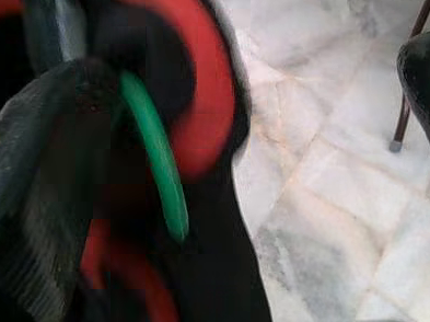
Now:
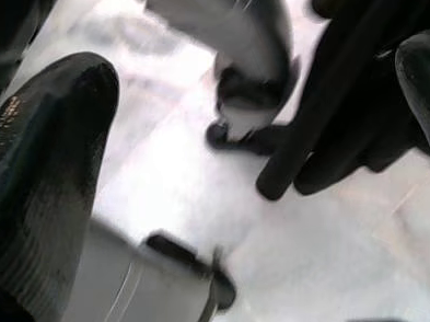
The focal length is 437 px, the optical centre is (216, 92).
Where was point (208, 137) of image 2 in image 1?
out of view
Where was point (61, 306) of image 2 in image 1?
on the gripper
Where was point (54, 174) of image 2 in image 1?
on the gripper
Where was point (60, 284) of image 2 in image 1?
on the gripper
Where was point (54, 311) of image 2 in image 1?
on the gripper
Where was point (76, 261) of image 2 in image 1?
on the gripper
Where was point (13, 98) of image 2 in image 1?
on the gripper
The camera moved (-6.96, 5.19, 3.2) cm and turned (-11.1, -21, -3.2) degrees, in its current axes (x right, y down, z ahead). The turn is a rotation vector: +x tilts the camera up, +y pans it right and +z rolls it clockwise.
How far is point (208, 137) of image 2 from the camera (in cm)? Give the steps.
Same point in image 1: out of view, so can't triangulate
Depth by eye: about 82.1 cm
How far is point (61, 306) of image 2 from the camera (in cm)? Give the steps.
Same point in image 1: it moves with the camera, so can't triangulate
Depth by eye: about 7.2 cm
